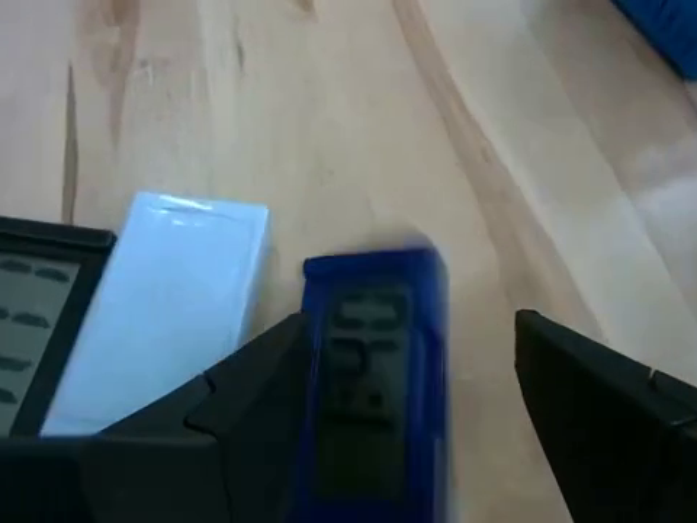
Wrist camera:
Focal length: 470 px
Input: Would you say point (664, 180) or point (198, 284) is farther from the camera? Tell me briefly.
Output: Point (664, 180) is the more distant one.
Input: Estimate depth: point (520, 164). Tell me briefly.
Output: Estimated at 15.9 cm.
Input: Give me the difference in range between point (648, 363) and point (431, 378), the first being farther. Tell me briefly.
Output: Around 2.6 cm, I think.
